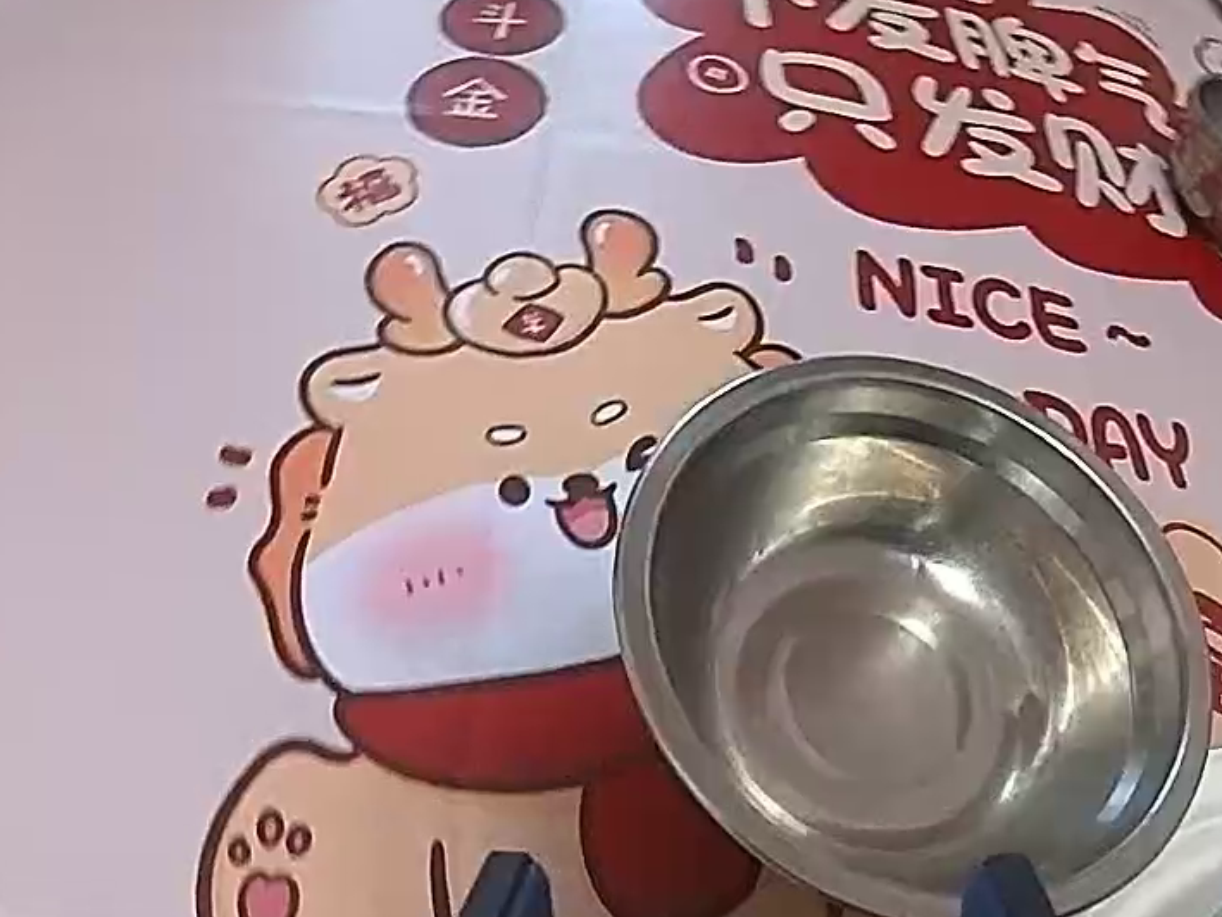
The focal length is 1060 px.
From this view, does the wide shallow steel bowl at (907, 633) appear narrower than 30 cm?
yep
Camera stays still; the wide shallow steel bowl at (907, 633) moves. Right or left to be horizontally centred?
left
